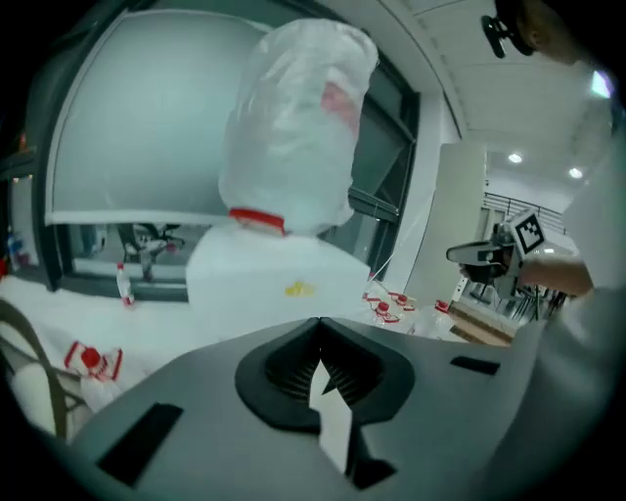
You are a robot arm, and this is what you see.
Estimate depth: the spot at (201, 308). (in cm) Tell me briefly. -> Depth: 15.1 cm.
Which has the larger distance to the camera, the spot at (345, 206) or the spot at (402, 288)? Answer in a sentence. -> The spot at (402, 288) is more distant.
Roughly how far is the spot at (196, 239) from the spot at (351, 237) in the actual scene in cm? Tell me briefly. -> Roughly 136.9 cm in a straight line.
How far off is the spot at (196, 239) from whoever took this picture in cm? Answer in a sentence. -> Its depth is about 63.7 cm.
is the spot at (311, 114) nearer to camera compared to the spot at (351, 237)
True or false? -> true
